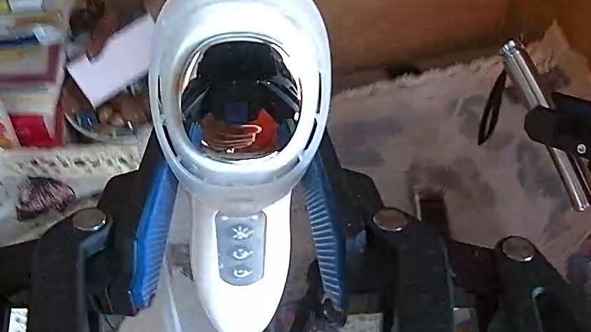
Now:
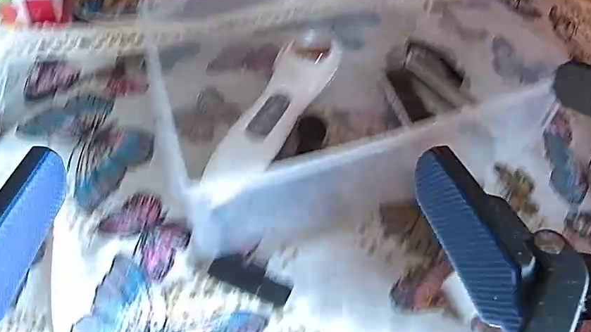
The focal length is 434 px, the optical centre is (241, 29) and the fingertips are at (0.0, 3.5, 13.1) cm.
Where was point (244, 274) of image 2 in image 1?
out of view
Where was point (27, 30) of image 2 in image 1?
[15, 151]
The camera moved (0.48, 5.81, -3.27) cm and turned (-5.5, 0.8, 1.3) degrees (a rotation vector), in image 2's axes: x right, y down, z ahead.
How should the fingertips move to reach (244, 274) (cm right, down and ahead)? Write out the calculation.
Same point in image 1: out of view, so can't triangulate
Estimated depth: about 20.1 cm
Right of the camera: about 0.2 cm
Down from the camera: about 12.9 cm
Offset = (right, down, depth) - fingertips = (0.2, 12.9, 20.1) - (0.0, 3.5, 13.1) = (0.2, 9.4, 7.0) cm
Between the fingers? no
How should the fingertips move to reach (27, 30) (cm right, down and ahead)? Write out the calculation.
Same point in image 1: (15, 151)
Lens distortion: too large to triangulate
Estimated depth: about 29.4 cm
Right of the camera: about -15.9 cm
Down from the camera: about 0.1 cm
Offset = (right, down, depth) - fingertips = (-15.9, 0.1, 29.4) - (0.0, 3.5, 13.1) = (-15.9, -3.4, 16.3) cm
Between the fingers? no
